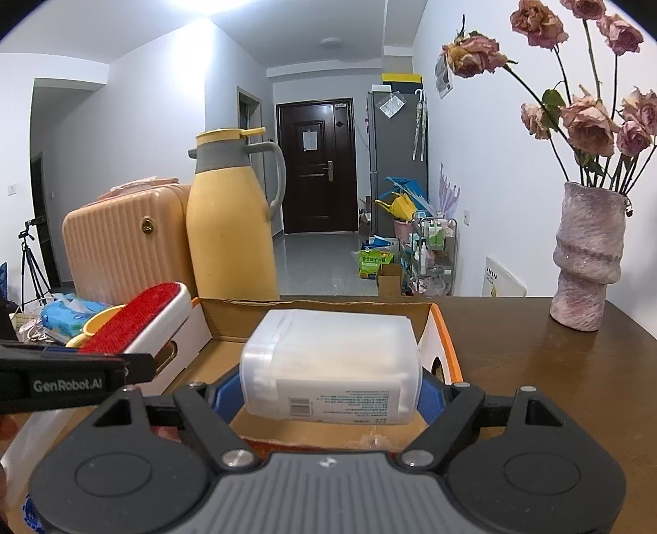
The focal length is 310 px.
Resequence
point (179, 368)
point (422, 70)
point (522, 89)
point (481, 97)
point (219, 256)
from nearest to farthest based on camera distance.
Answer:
point (179, 368) < point (219, 256) < point (522, 89) < point (481, 97) < point (422, 70)

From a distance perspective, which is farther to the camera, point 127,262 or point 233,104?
point 233,104

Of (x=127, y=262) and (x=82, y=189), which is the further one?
(x=82, y=189)

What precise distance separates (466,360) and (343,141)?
443.2cm

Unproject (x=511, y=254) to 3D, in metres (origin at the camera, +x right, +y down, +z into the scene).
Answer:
(0.754, -0.173, 1.096)

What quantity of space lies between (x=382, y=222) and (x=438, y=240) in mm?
1184

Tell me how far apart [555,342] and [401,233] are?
2291 millimetres

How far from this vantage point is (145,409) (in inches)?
2.79

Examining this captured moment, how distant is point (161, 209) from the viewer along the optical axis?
412 mm

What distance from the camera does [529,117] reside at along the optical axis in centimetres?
35.8

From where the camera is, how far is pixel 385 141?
2.593m

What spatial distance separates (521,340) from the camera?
392 millimetres

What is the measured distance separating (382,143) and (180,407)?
2.980 m

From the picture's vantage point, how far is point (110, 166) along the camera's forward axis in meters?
2.431

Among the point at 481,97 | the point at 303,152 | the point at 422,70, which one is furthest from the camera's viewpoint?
the point at 303,152

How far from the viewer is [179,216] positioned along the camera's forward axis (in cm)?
43.9

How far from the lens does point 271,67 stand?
3530mm

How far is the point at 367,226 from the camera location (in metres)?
3.689

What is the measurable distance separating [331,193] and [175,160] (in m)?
2.523

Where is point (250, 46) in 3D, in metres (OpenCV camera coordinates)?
(-0.966, -3.071, 2.713)

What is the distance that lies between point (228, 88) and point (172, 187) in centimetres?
306.4

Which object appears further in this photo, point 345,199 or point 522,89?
point 345,199

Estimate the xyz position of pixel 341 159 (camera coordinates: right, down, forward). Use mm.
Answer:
(176, -2029, 4208)
